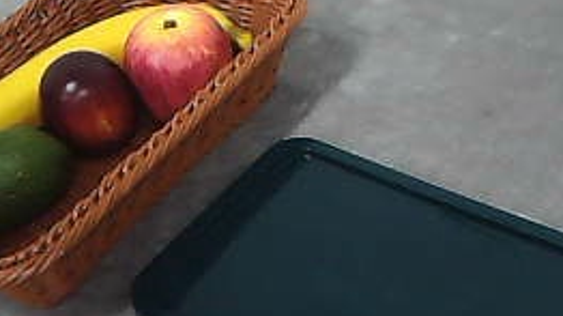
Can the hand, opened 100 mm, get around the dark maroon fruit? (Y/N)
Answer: Y
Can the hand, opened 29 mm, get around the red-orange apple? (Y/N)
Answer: N
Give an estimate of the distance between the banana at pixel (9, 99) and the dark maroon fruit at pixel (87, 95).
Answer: 64 mm
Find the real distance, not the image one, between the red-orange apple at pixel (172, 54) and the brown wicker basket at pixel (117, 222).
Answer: 111 mm
